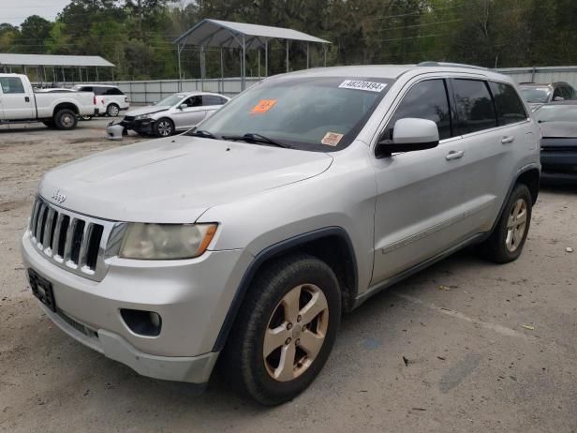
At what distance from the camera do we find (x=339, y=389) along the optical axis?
2.87 meters

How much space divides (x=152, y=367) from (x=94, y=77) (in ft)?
209

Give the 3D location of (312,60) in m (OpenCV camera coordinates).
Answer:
(2.24, -14.65, 47.95)

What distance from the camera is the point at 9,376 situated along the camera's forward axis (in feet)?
9.79

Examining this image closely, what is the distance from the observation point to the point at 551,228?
623cm

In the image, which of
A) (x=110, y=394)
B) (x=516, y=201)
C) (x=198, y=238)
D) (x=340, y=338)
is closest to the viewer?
(x=198, y=238)

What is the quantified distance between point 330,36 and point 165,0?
3699 cm

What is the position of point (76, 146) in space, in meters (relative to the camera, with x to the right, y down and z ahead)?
(-6.05, -1.99, 14.49)

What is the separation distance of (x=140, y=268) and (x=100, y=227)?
0.32 metres

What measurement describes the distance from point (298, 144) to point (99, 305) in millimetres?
1512

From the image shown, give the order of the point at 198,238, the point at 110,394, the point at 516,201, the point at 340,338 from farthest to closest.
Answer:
the point at 516,201 > the point at 340,338 > the point at 110,394 > the point at 198,238

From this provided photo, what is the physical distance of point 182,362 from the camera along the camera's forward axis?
7.37ft

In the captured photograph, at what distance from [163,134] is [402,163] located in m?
13.9

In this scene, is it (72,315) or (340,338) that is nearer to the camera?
(72,315)

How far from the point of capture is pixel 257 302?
2401mm

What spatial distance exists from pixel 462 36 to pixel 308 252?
51208 millimetres

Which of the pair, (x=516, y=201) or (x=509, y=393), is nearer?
(x=509, y=393)

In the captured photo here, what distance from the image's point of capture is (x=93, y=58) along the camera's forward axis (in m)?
44.3

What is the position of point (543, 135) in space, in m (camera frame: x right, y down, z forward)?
(4.21, -1.34, 8.45)

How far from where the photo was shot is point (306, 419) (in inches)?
103

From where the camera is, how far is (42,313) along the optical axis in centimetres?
373

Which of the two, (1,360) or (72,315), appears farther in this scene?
(1,360)

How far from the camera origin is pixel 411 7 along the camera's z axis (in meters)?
58.6
